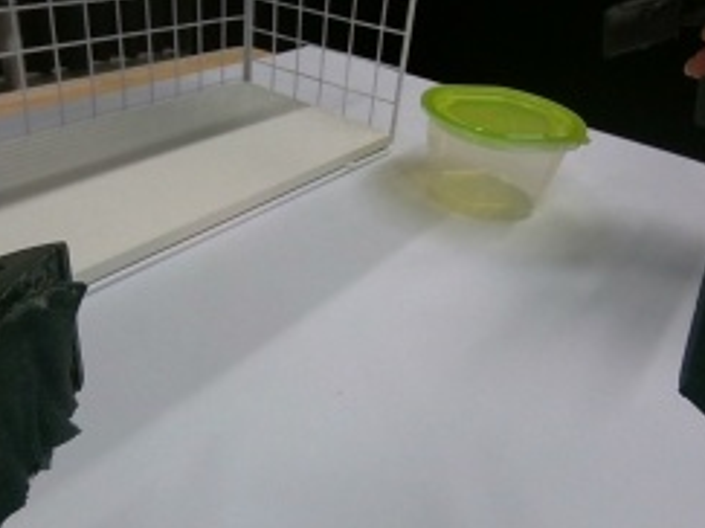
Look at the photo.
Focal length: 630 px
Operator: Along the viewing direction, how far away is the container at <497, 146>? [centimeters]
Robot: 38.1 cm
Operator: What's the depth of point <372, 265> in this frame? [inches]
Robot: 13.9 in
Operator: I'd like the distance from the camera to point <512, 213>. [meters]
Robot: 0.421 m
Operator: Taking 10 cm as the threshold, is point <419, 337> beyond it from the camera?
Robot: yep
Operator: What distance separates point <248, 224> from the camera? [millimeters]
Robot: 371 mm
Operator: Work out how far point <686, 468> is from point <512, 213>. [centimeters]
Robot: 20.3 cm
